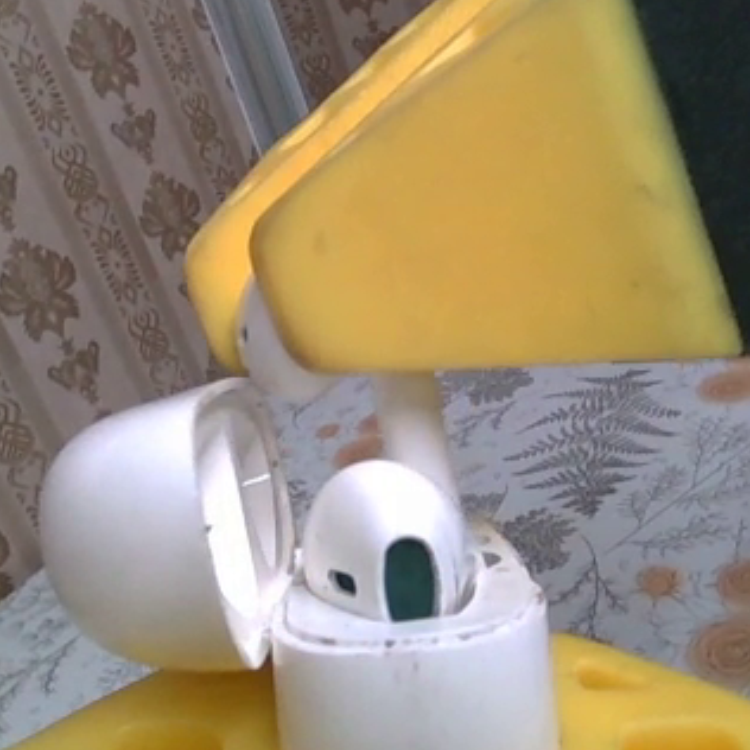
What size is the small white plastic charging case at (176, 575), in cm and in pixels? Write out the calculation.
Real size: about 2.2 cm
Edges: (140, 406), (197, 670)
Apparent size = sqrt((197 - 140)^2 + (670 - 406)^2) = 270 px
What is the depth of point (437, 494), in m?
0.07
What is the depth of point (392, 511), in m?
0.07
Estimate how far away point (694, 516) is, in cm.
44.5
